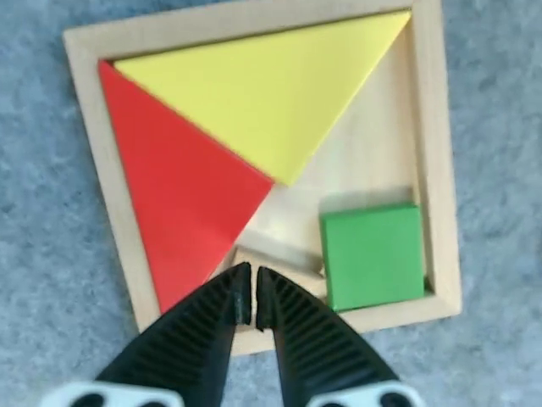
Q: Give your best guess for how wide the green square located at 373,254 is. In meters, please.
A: Roughly 0.036 meters.
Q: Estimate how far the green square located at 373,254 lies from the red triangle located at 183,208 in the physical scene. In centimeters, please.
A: They're about 6.9 centimeters apart.
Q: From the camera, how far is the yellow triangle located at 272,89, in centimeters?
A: 12.5 centimeters or so.
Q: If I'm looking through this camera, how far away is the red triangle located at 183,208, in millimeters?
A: Roughly 131 millimeters from the viewpoint.
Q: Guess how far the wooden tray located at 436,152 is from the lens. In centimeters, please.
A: The depth is 13.4 centimeters.
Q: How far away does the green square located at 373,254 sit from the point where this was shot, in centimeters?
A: Approximately 13.8 centimeters.
